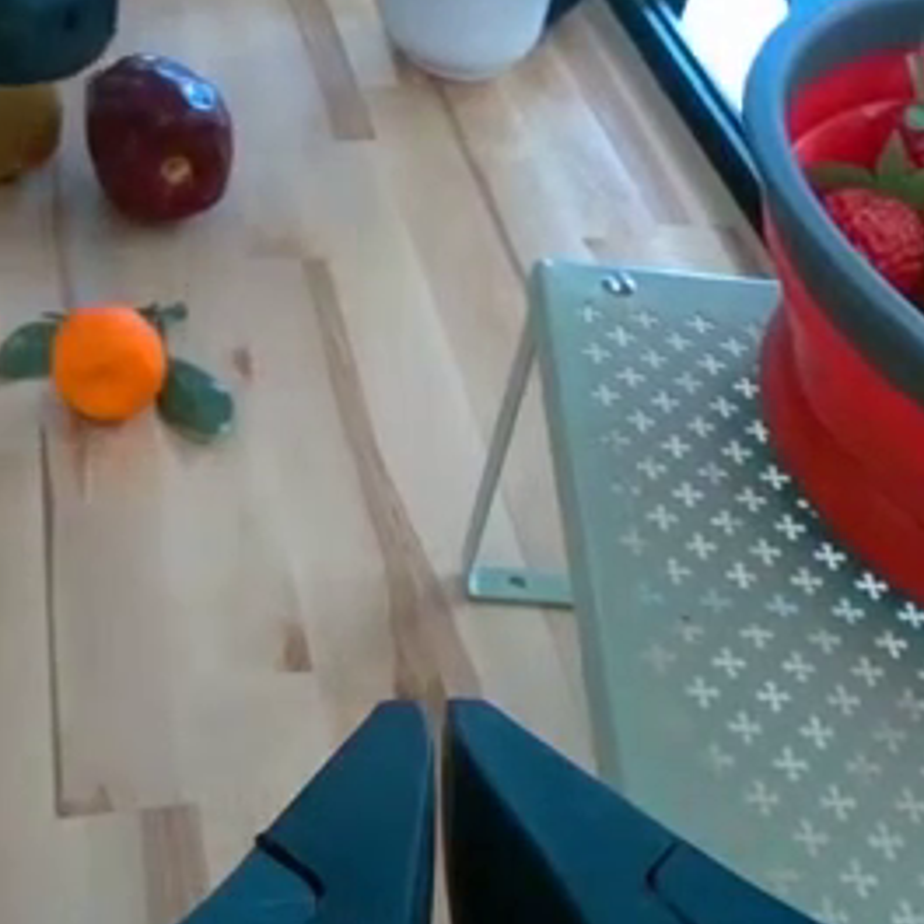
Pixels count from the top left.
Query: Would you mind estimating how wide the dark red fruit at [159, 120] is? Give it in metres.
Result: About 0.061 m across.
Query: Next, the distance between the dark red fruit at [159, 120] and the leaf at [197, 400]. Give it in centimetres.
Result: Straight line: 13.2 cm.
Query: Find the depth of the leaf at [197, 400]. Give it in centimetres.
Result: 45.1 cm.
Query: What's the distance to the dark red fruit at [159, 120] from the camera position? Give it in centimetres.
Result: About 48.7 cm from the camera.
